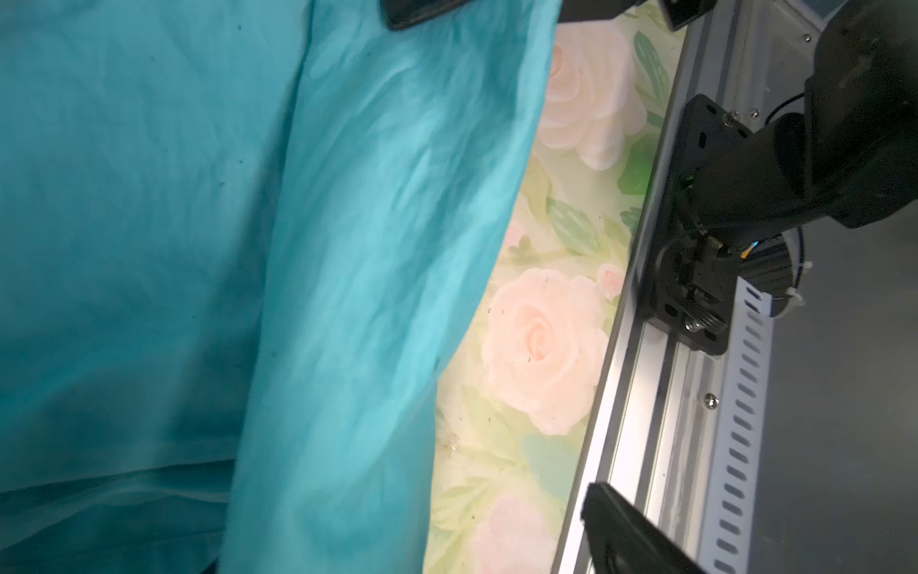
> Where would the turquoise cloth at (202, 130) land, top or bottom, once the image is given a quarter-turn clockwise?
Top
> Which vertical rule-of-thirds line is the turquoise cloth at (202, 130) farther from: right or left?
Right
